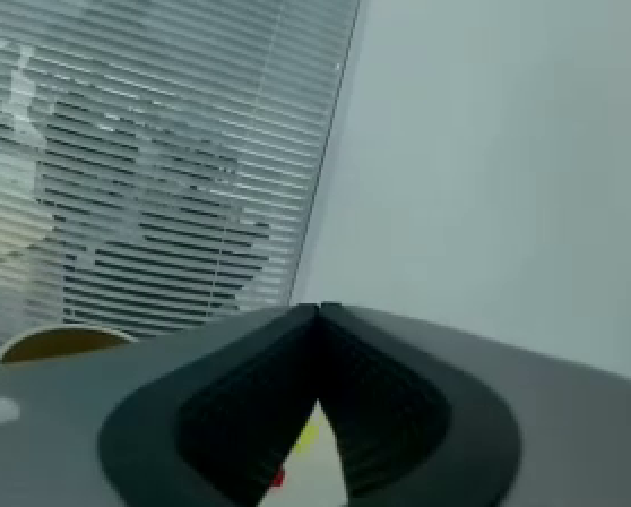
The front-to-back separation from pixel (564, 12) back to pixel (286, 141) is 0.304m.
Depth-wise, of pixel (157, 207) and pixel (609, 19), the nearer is pixel (609, 19).
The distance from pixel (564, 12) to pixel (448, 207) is 0.412m.
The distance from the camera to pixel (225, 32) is 0.570m.
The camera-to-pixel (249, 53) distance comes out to 0.605m.
